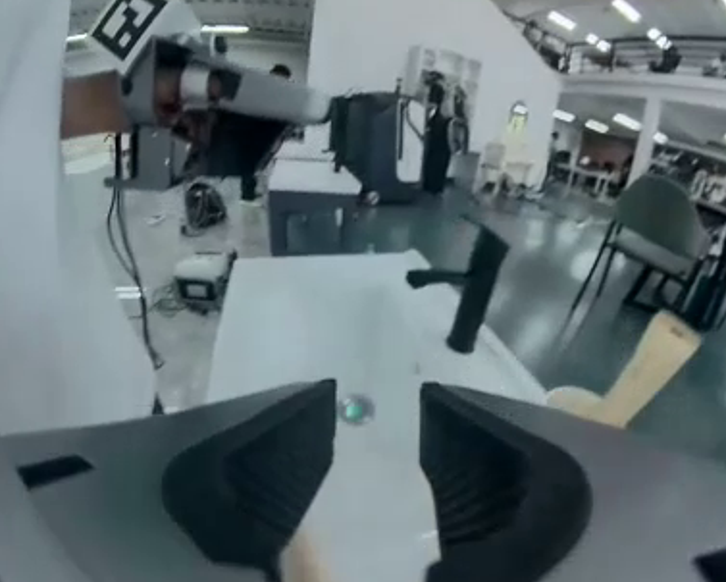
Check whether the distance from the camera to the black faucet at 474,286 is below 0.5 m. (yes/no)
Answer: yes
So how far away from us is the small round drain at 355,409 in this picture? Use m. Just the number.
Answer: 0.349
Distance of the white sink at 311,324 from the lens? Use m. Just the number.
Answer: 0.468
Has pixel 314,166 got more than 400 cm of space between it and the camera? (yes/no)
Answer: no
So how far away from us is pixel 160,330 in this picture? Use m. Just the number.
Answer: 1.447
